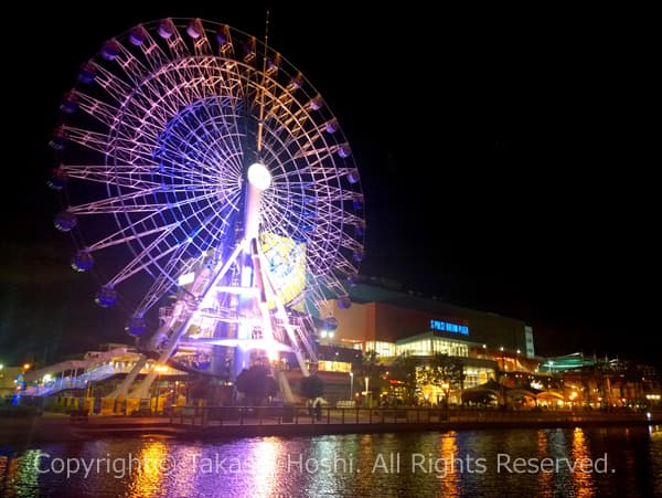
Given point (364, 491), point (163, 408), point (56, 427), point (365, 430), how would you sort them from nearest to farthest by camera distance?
point (364, 491) → point (56, 427) → point (365, 430) → point (163, 408)

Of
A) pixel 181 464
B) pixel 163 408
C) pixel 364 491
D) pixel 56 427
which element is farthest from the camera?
pixel 163 408

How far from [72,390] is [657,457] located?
47011 millimetres

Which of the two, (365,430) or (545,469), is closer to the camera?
(545,469)

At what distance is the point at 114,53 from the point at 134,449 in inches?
935

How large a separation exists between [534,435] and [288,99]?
99.6ft

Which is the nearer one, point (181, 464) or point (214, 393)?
point (181, 464)

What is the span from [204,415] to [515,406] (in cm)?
4637

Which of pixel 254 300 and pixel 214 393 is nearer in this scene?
pixel 214 393

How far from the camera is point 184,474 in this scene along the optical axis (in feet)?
45.3

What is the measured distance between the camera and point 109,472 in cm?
1388

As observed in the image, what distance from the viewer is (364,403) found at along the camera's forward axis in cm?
5322

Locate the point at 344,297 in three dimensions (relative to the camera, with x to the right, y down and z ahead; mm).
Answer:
(1257, 4424, 47000)

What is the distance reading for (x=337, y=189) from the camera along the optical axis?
44.2 meters

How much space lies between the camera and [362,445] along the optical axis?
2247 cm

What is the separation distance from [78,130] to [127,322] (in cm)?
1250

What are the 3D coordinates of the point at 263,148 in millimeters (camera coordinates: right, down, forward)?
(-5662, -8378, 43031)

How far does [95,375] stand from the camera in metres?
51.2

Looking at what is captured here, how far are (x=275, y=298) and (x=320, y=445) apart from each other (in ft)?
72.2

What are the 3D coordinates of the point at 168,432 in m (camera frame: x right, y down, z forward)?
(-7.54, 8.48, 23.89)

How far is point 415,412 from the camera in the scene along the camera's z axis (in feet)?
124

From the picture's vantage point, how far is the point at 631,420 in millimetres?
51156

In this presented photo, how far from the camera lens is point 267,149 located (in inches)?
1692
